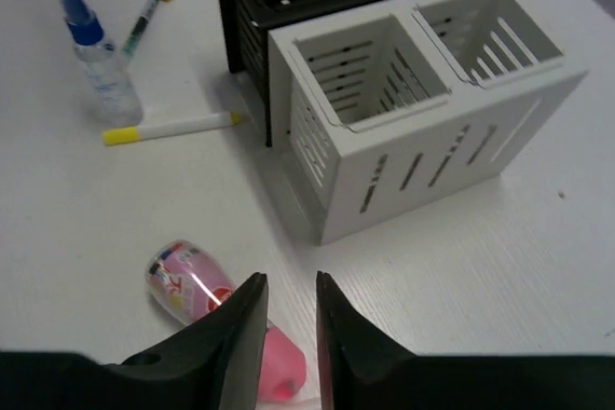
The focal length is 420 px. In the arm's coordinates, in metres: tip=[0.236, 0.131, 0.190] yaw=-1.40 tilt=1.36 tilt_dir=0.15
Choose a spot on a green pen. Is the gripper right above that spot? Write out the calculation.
Green pen: pixel (147, 14)
Spot straight below the gripper: (284, 360)
Gap right in the picture: about -0.160 m
Gap up in the picture: about 0.366 m
Picture right, in the arm's axes = (cos(yaw), sin(yaw)) = (cos(-1.40), sin(-1.40)) = (0.170, -0.985)
Picture up, in the arm's axes = (-sin(yaw), cos(yaw)) = (0.985, 0.170)
Move = gap right * picture right + gap up * picture up = -0.160 * (0.170, -0.985) + 0.366 * (0.985, 0.170) = (0.333, 0.220) m
New position = tip + move = (0.236, 0.131) + (0.333, 0.220) = (0.569, 0.351) m
Length of the move = sqrt(0.333^2 + 0.220^2) = 0.399 m
Lined up (within 0.02 m)? 0.399 >= 0.02, so no
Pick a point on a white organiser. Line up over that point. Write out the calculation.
White organiser: pixel (355, 98)
Spot straight below the gripper: (284, 360)
Gap right in the picture: about 0.051 m
Gap up in the picture: about 0.210 m
Picture right, in the arm's axes = (cos(yaw), sin(yaw)) = (cos(-1.40), sin(-1.40)) = (0.170, -0.985)
Picture up, in the arm's axes = (-sin(yaw), cos(yaw)) = (0.985, 0.170)
Move = gap right * picture right + gap up * picture up = 0.051 * (0.170, -0.985) + 0.210 * (0.985, 0.170) = (0.216, -0.015) m
New position = tip + move = (0.236, 0.131) + (0.216, -0.015) = (0.452, 0.116) m
Length of the move = sqrt(0.216^2 + (-0.015)^2) = 0.217 m
Lined up to begin with (within 0.02 m)? 0.217 >= 0.02, so no
